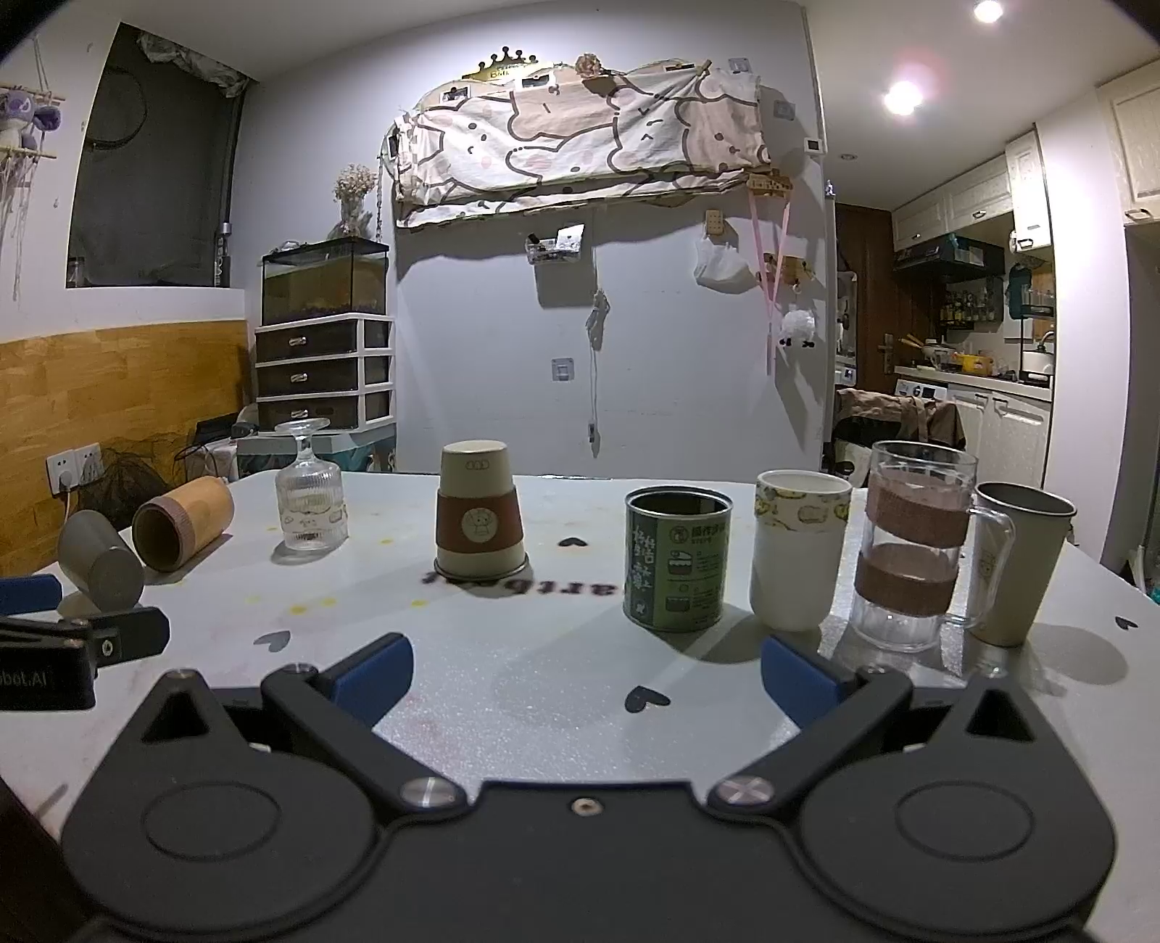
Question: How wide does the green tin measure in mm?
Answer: 66 mm

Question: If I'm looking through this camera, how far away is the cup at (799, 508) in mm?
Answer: 307 mm

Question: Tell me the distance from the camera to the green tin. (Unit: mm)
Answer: 329 mm

